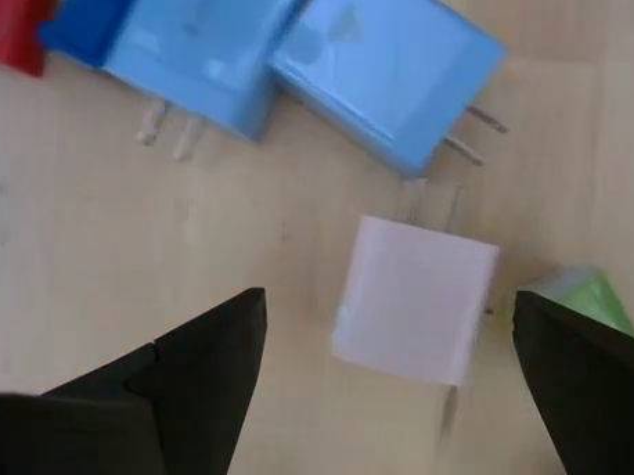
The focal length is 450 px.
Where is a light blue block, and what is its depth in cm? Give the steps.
Location: (386, 61)
Opposite edges: (308, 6), (459, 115)
Size in the image = sqrt((459 - 308)**2 + (115 - 6)**2) = 186 px
Actual size ~ 5.5 cm
Distance = focal length * actual size / size in the image = 450 * 5.5 / 186 = 13.3 cm
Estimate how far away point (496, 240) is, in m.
0.160
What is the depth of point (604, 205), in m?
0.159
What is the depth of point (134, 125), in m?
0.161
